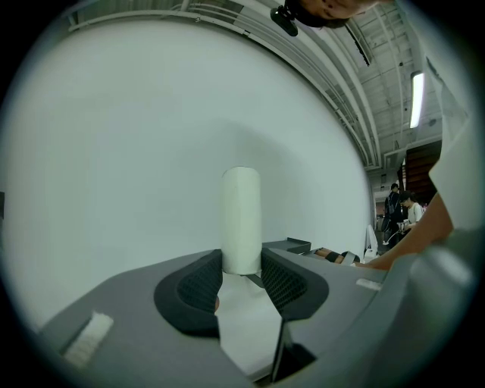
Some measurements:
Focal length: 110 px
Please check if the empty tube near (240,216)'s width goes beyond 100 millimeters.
no
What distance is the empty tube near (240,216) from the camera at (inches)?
4.1
